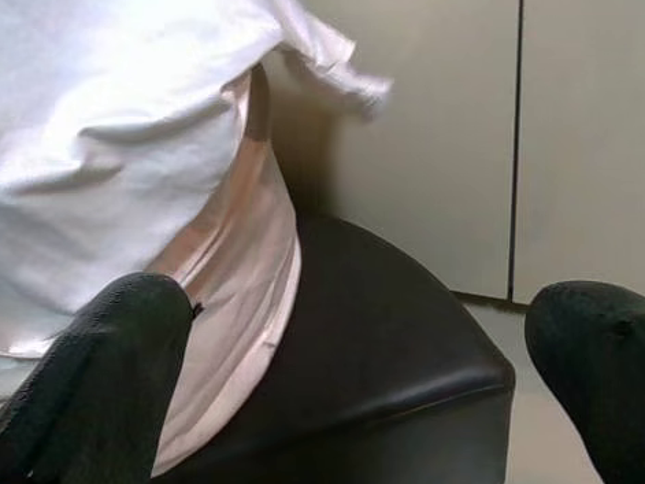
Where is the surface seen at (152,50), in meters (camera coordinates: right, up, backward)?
(-0.069, 0.078, -0.229)

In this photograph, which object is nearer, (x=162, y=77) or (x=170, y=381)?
(x=170, y=381)

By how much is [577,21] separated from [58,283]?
398 millimetres

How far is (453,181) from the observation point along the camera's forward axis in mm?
595

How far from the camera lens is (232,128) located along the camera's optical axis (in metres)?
0.247

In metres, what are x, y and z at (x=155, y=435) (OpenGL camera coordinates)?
(-0.027, -0.031, -0.087)

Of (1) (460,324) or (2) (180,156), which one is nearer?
(2) (180,156)

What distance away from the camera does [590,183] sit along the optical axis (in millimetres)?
524

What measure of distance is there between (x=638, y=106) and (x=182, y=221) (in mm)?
381

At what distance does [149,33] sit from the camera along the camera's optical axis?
0.229 m

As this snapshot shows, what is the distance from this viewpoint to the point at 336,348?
1.520 ft

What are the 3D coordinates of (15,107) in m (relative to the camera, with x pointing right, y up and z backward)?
(-0.114, 0.050, -0.206)

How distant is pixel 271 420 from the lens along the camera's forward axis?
1.439ft

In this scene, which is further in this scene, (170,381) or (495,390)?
(495,390)

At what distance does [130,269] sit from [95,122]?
7.1 centimetres

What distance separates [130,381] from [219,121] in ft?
0.604

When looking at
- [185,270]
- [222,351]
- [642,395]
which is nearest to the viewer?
[642,395]

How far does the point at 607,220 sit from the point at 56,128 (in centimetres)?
50.8

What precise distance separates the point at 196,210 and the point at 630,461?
221 millimetres

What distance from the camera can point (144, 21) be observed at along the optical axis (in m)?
0.229

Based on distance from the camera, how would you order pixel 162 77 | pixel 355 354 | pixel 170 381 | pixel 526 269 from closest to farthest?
pixel 170 381
pixel 162 77
pixel 355 354
pixel 526 269

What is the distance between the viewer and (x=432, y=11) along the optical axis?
46.3 cm

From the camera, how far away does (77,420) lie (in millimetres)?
61
